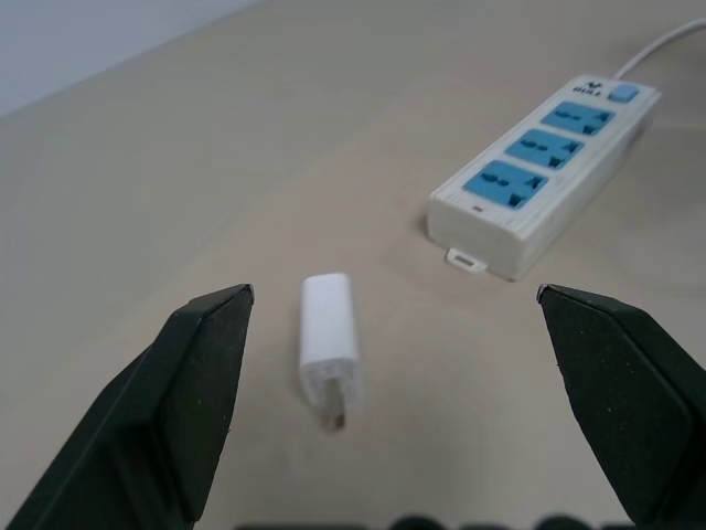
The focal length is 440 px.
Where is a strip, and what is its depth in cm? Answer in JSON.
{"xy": [546, 170], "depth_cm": 24.3}
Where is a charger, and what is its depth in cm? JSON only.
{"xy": [329, 346], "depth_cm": 18.4}
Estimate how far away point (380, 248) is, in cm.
27.4
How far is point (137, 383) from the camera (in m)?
0.06
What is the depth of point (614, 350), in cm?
7.5
